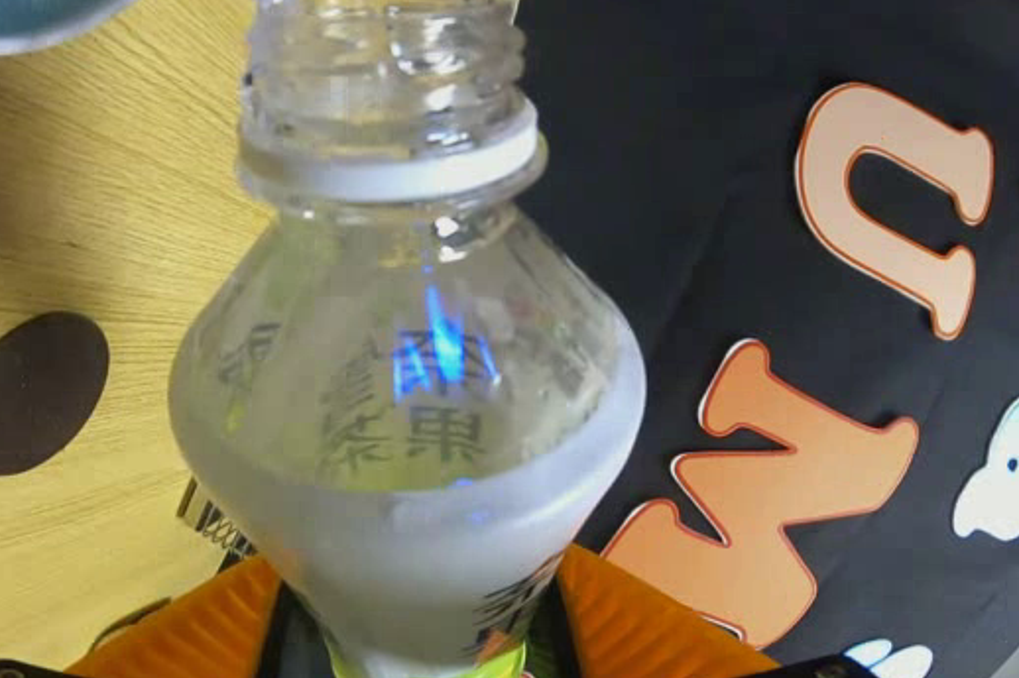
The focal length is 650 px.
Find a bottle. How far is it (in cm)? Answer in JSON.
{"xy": [404, 399], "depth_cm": 6.9}
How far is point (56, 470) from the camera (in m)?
0.31
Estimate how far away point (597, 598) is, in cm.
10.6
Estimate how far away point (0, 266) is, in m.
0.21
